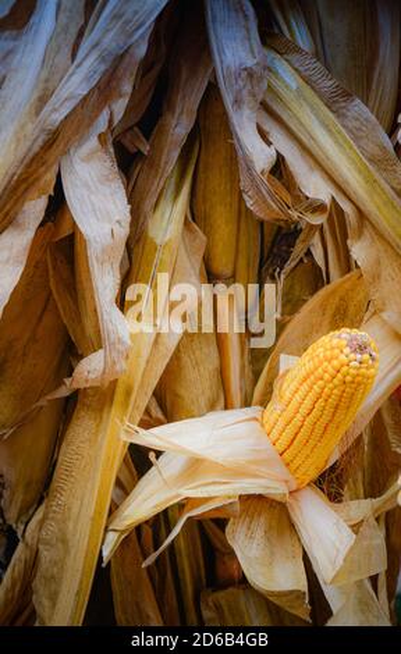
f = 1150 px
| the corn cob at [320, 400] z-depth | 105.1 cm |
